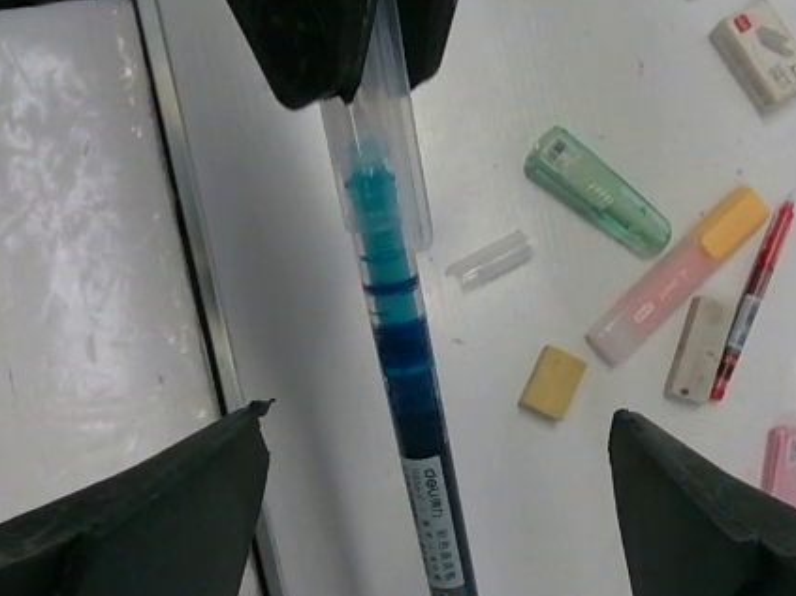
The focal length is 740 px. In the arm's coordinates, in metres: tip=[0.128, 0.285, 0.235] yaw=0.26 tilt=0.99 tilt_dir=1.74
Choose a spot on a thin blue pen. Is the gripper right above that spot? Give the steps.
Thin blue pen: at (411, 395)
Going straight down, the gripper lands at: (435, 427)
Error right in the picture ~ -0.006 m
Error up in the picture ~ 0.006 m
Picture right, in the arm's axes = (cos(yaw), sin(yaw)) = (cos(0.26), sin(0.26)) = (0.966, 0.257)
Picture up, in the arm's axes = (-sin(yaw), cos(yaw)) = (-0.257, 0.966)
Move = error right * picture right + error up * picture up = -0.006 * (0.966, 0.257) + 0.006 * (-0.257, 0.966) = (-0.007, 0.004) m
Target = tip + move = (0.128, 0.285) + (-0.007, 0.004) = (0.121, 0.289) m
Length of the move = sqrt((-0.007)**2 + 0.004**2) = 0.008 m
Lined up (within 0.02 m)? 0.008 < 0.02, so yes
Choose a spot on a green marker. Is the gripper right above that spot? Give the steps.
Green marker: at (593, 190)
Going straight down, the gripper lands at: (435, 427)
Error right in the picture ~ 0.098 m
Error up in the picture ~ 0.116 m
Picture right, in the arm's axes = (cos(yaw), sin(yaw)) = (cos(0.26), sin(0.26)) = (0.966, 0.257)
Picture up, in the arm's axes = (-sin(yaw), cos(yaw)) = (-0.257, 0.966)
Move = error right * picture right + error up * picture up = 0.098 * (0.966, 0.257) + 0.116 * (-0.257, 0.966) = (0.065, 0.137) m
Target = tip + move = (0.128, 0.285) + (0.065, 0.137) = (0.193, 0.422) m
Length of the move = sqrt(0.065**2 + 0.137**2) = 0.152 m
Lined up (within 0.02 m)? 0.152 >= 0.02, so no
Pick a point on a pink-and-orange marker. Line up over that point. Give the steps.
Pink-and-orange marker: at (674, 275)
Going straight down, the gripper lands at: (435, 427)
Error right in the picture ~ 0.141 m
Error up in the picture ~ 0.073 m
Picture right, in the arm's axes = (cos(yaw), sin(yaw)) = (cos(0.26), sin(0.26)) = (0.966, 0.257)
Picture up, in the arm's axes = (-sin(yaw), cos(yaw)) = (-0.257, 0.966)
Move = error right * picture right + error up * picture up = 0.141 * (0.966, 0.257) + 0.073 * (-0.257, 0.966) = (0.117, 0.107) m
Target = tip + move = (0.128, 0.285) + (0.117, 0.107) = (0.245, 0.392) m
Length of the move = sqrt(0.117**2 + 0.107**2) = 0.159 m
Already lined up (within 0.02 m)? 0.159 >= 0.02, so no
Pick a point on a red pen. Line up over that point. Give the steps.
Red pen: at (751, 301)
Going straight down, the gripper lands at: (435, 427)
Error right in the picture ~ 0.185 m
Error up in the picture ~ 0.062 m
Picture right, in the arm's axes = (cos(yaw), sin(yaw)) = (cos(0.26), sin(0.26)) = (0.966, 0.257)
Picture up, in the arm's axes = (-sin(yaw), cos(yaw)) = (-0.257, 0.966)
Move = error right * picture right + error up * picture up = 0.185 * (0.966, 0.257) + 0.062 * (-0.257, 0.966) = (0.163, 0.107) m
Target = tip + move = (0.128, 0.285) + (0.163, 0.107) = (0.291, 0.392) m
Length of the move = sqrt(0.163**2 + 0.107**2) = 0.195 m
Already lined up (within 0.02 m)? 0.195 >= 0.02, so no
